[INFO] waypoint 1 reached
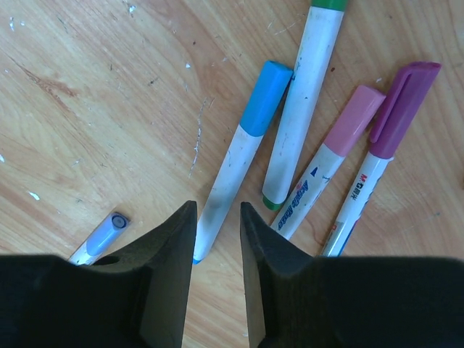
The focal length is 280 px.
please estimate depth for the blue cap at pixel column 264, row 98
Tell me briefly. Roughly 4.6 inches from the viewpoint.
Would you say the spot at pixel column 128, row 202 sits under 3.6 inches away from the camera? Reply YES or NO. NO.
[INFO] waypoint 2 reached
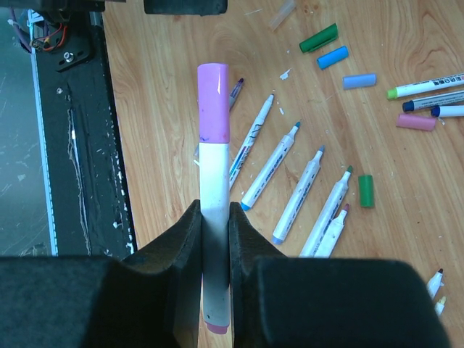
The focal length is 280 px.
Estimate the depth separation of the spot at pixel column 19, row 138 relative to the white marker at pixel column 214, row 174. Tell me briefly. Estimated 12.4 inches.
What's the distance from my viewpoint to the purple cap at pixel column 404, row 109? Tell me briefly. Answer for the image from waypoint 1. I'd estimate 4.5 inches.
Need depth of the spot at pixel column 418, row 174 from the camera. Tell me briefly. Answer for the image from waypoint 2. About 10.5 inches.
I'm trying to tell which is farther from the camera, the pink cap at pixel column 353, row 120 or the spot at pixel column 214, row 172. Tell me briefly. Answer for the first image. The spot at pixel column 214, row 172 is further.
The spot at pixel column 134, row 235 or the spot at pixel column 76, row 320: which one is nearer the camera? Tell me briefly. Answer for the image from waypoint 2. The spot at pixel column 76, row 320 is in front.
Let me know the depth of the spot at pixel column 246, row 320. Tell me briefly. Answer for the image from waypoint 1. Estimated at 8.7 inches.
